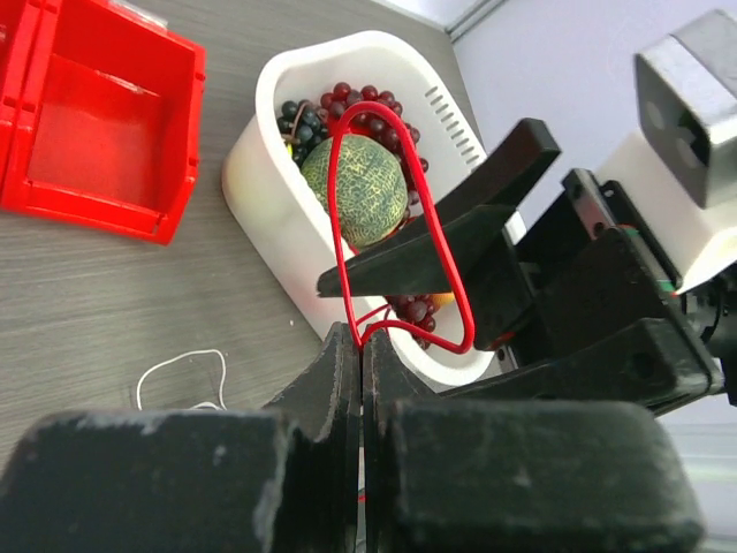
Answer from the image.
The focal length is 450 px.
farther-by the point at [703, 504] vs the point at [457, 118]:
6.1 inches
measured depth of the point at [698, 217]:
5.6 inches
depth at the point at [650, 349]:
5.0 inches
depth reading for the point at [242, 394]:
16.8 inches
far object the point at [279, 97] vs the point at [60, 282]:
the point at [279, 97]
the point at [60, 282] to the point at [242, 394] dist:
7.0 inches
